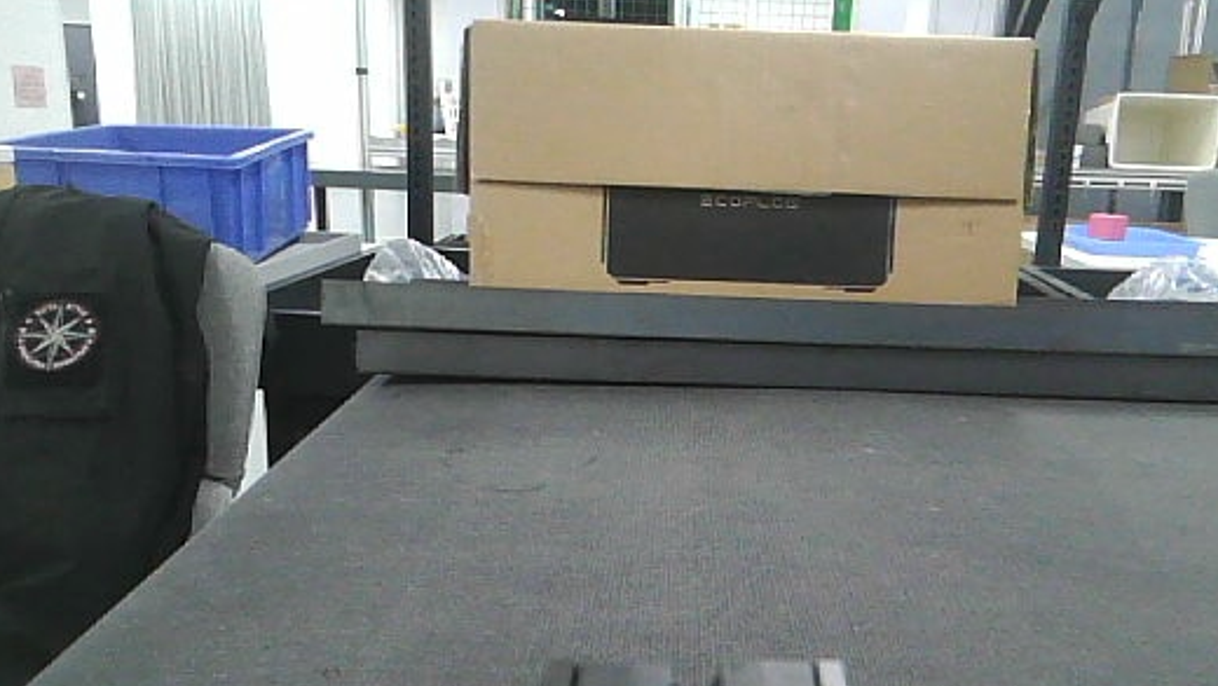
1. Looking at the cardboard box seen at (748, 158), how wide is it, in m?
Measured across, the cardboard box seen at (748, 158) comes to 0.207 m.
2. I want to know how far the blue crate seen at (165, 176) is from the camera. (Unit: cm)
In camera coordinates, the blue crate seen at (165, 176) has a depth of 139.1 cm.
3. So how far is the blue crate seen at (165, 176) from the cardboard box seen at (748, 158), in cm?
Between the blue crate seen at (165, 176) and the cardboard box seen at (748, 158), the distance is 81.7 cm.
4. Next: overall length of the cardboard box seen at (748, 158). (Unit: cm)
The longest side of the cardboard box seen at (748, 158) is approximately 45.1 cm.
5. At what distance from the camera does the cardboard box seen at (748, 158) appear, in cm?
The cardboard box seen at (748, 158) sits 92.3 cm from the camera.
